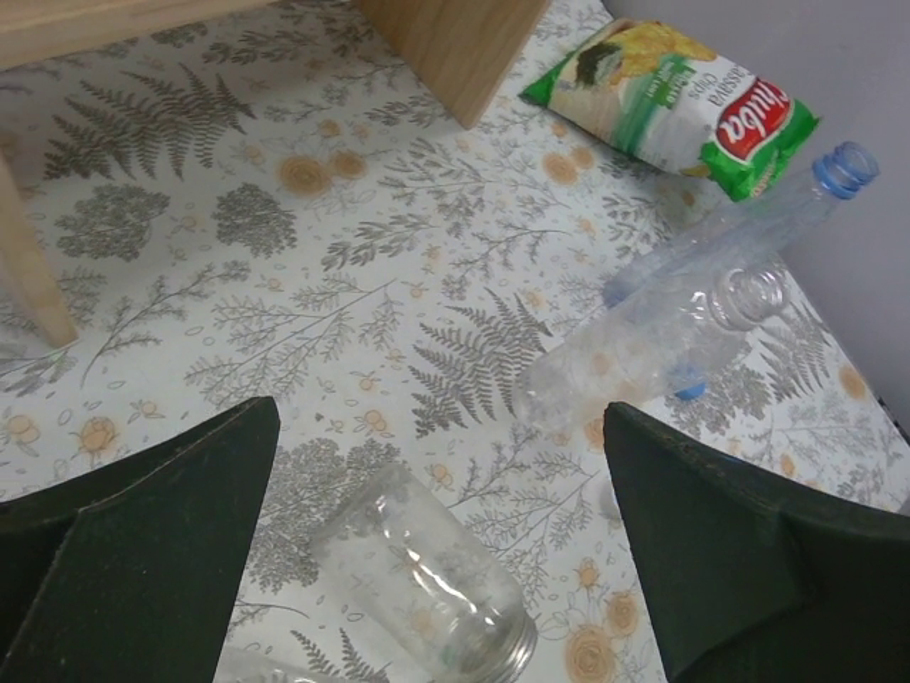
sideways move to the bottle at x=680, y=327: Right: 0.128 m
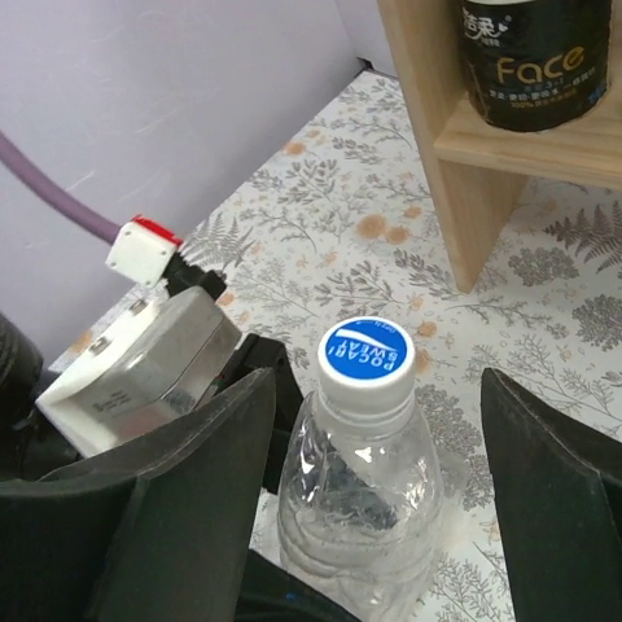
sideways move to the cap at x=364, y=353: Left: 0.004 m
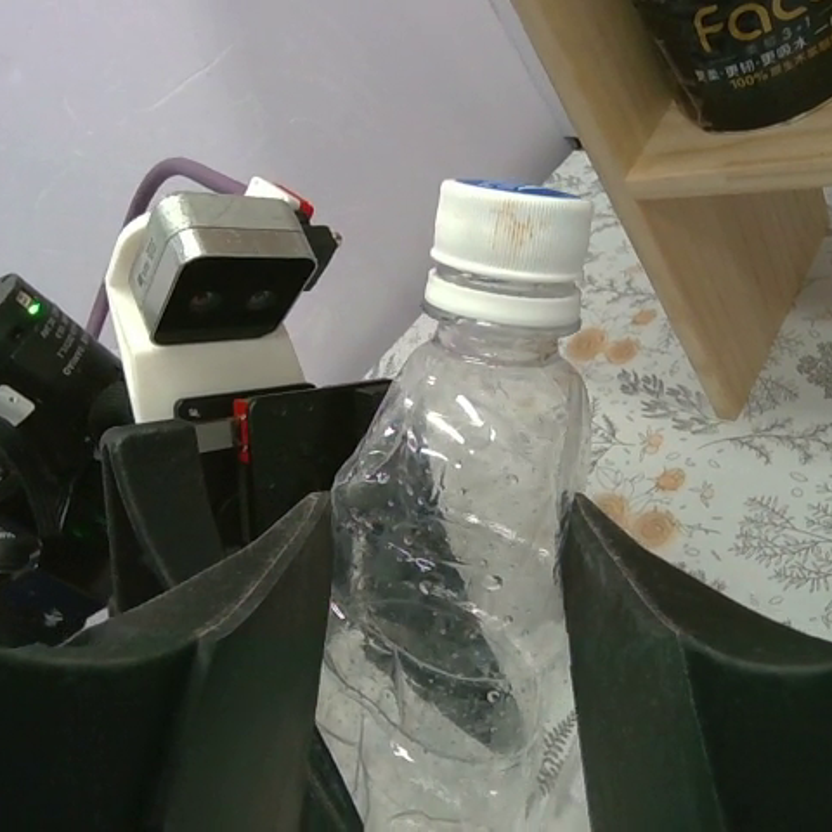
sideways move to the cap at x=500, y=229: Right: 0.009 m
